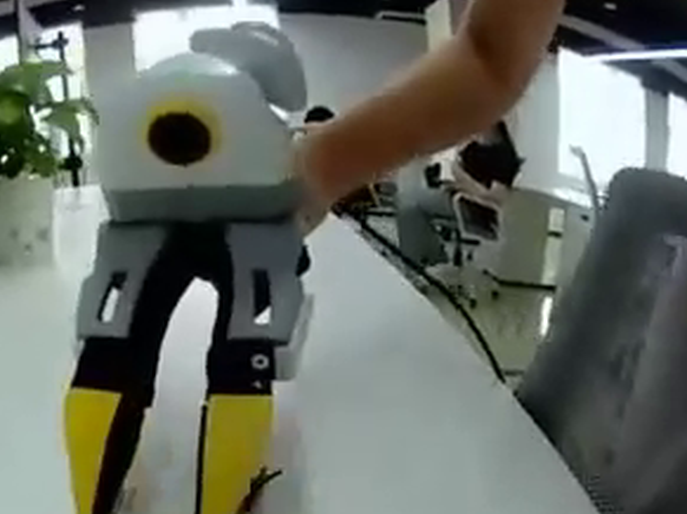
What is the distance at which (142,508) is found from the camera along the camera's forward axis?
178mm

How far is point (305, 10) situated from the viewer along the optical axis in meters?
5.023

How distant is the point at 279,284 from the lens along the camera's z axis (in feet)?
0.624

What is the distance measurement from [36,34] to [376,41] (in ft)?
13.129

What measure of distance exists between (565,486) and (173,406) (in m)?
0.225

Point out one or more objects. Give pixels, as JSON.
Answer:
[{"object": "wire", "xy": [253, 498]}]

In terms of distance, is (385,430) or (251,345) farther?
(385,430)

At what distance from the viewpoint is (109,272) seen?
0.589ft

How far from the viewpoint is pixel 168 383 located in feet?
0.950

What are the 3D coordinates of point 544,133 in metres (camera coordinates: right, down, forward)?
(2.289, -1.455, 5.152)

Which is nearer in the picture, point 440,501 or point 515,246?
point 440,501

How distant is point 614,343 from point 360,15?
556.3 centimetres

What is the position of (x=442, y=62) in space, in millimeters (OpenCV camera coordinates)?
(82, -147, 353)

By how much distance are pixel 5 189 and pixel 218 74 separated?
54.0 centimetres

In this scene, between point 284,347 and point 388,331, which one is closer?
point 284,347

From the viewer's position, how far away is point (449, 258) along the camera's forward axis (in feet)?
11.390

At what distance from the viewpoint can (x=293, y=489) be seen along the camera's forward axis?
0.672 ft

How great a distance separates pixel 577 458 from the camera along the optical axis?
11.01 inches
